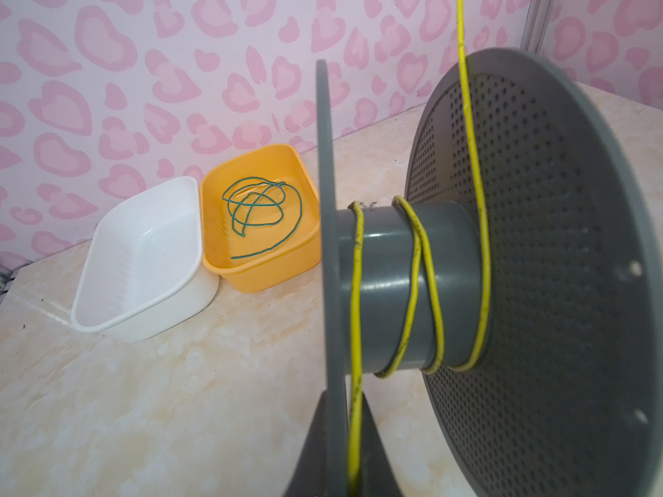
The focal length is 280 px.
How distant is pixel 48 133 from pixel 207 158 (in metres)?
0.229

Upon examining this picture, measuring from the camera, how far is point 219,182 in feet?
1.587

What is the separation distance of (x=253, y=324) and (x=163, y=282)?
0.586 feet

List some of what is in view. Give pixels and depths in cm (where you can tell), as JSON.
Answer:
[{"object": "yellow tub", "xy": [263, 276], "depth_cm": 34.7}, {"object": "grey reel", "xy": [383, 276]}, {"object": "bench", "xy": [126, 409], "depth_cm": 31.9}]

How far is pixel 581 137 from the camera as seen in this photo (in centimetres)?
6.2

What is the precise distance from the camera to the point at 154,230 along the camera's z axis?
503 mm

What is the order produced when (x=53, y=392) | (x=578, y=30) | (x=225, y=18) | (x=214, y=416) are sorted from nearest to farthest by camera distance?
1. (x=214, y=416)
2. (x=53, y=392)
3. (x=225, y=18)
4. (x=578, y=30)

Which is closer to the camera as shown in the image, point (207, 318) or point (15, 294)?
point (207, 318)

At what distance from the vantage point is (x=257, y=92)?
1.705 feet

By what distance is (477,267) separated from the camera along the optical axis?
94 mm

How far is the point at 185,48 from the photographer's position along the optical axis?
0.449m

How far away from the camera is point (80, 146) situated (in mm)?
484

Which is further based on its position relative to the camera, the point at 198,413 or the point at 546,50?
the point at 546,50

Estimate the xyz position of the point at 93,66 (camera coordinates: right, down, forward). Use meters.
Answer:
(-0.354, -0.255, 0.429)

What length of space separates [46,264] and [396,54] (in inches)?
29.94

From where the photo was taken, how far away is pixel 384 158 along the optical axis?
50.5cm

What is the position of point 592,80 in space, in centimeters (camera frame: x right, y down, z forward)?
(53.5, -32.0, 55.2)

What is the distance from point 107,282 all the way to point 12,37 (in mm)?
329
